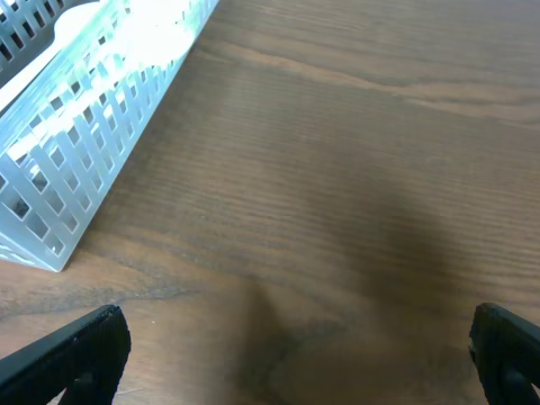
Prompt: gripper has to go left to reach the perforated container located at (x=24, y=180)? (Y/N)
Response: Y

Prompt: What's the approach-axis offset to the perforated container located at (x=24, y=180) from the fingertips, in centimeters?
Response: 6 cm more.

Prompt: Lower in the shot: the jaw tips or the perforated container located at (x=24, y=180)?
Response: In the shot, the jaw tips appear lower than the perforated container located at (x=24, y=180).

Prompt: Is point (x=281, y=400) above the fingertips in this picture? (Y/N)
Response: N.

